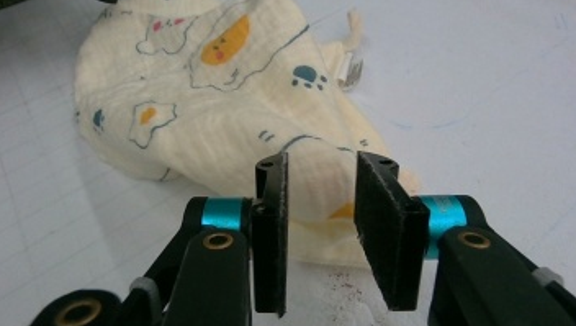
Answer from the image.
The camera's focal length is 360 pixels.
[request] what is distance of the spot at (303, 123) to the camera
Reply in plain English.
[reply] About 14.0 cm from the camera.
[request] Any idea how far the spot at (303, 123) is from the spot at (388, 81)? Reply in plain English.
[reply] approx 11.8 cm
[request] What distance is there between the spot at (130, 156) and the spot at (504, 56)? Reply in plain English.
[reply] Roughly 24.7 cm in a straight line.
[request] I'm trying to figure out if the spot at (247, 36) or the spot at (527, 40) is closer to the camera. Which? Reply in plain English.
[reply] The nearer one is the spot at (247, 36).
